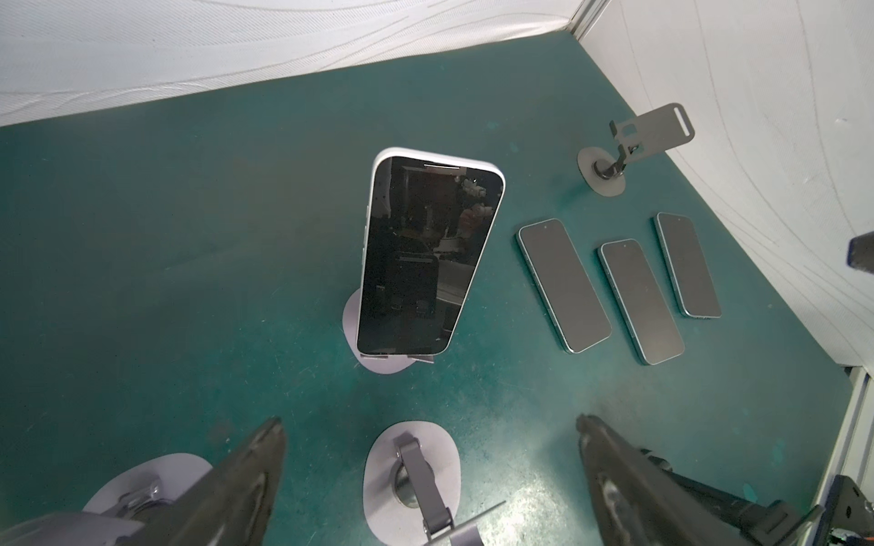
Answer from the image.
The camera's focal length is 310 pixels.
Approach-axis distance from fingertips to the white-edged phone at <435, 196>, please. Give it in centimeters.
Looks like 9 cm.
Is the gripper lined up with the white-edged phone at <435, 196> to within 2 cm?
no
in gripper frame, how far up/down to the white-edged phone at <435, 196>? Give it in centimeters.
Shift 5 cm up.
